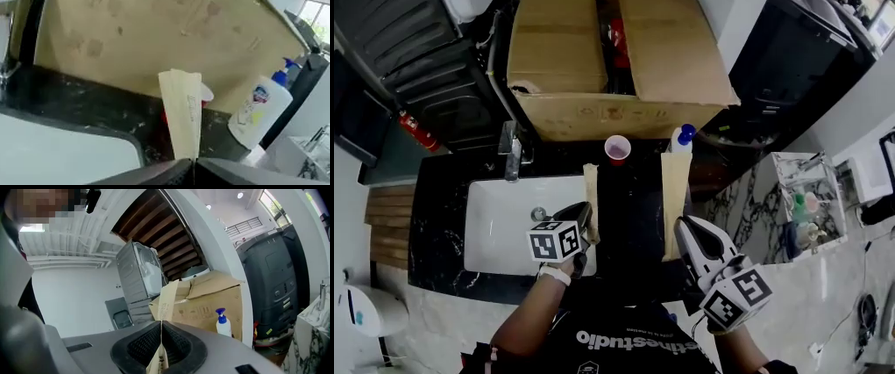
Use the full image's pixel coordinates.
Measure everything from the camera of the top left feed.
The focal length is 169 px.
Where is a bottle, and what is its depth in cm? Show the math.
Pixel: (262, 109)
Edges: (252, 91), (280, 112)
Size in pixels = sqrt((280 - 252)^2 + (112 - 91)^2) = 35 px
True size: about 7.0 cm
Depth = focal length * true size / size in pixels = 169 * 7.0 / 35 = 33.8 cm
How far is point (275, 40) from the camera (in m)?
0.34
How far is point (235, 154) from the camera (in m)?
0.30
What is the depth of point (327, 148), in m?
0.77
